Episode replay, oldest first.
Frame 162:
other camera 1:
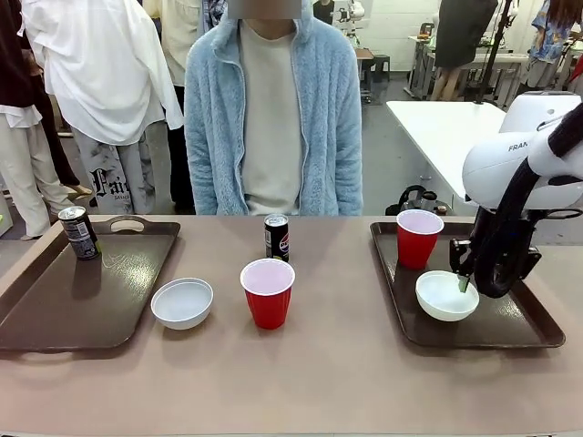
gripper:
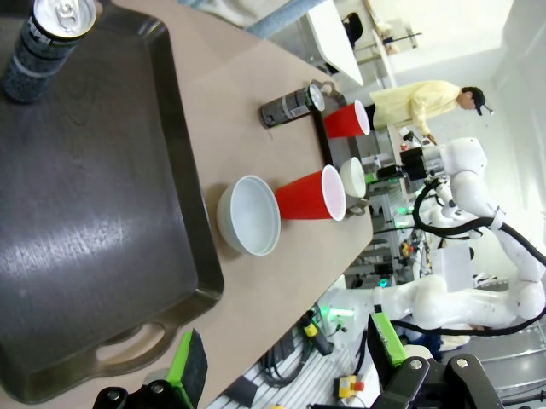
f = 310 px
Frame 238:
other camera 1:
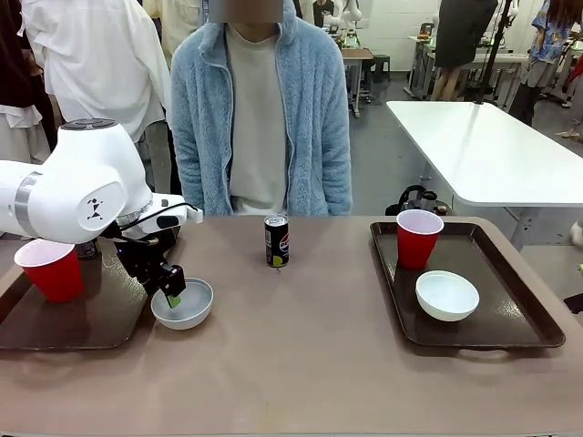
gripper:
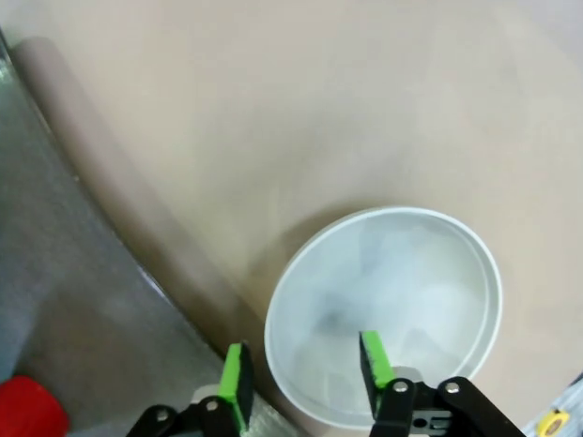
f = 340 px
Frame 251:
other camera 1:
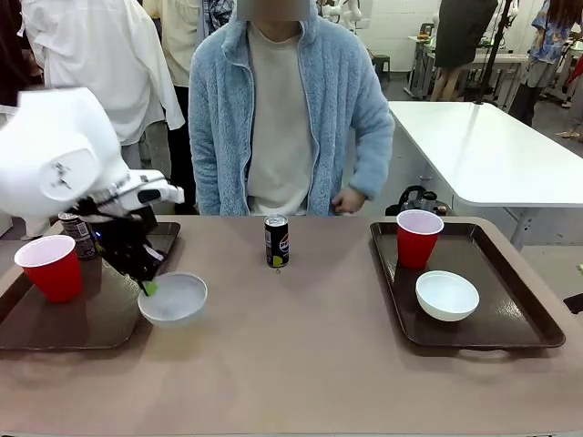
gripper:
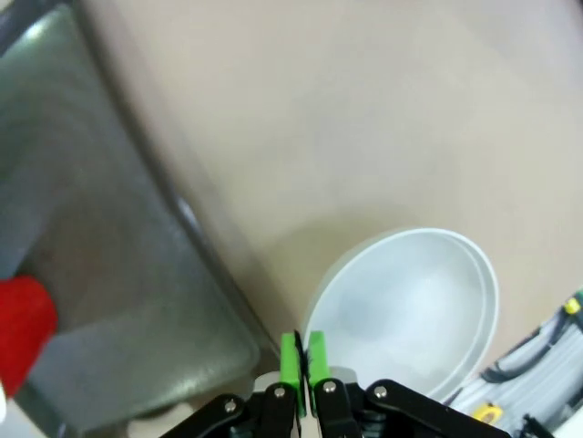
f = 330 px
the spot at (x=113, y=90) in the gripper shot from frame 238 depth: 15.2cm
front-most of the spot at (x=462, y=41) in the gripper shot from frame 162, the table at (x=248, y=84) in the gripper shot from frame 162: The table at (x=248, y=84) in the gripper shot from frame 162
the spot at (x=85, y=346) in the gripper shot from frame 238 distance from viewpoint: 16.2cm
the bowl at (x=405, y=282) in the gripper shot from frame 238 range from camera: 16.9cm
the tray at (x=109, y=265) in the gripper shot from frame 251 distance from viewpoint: 21.5cm
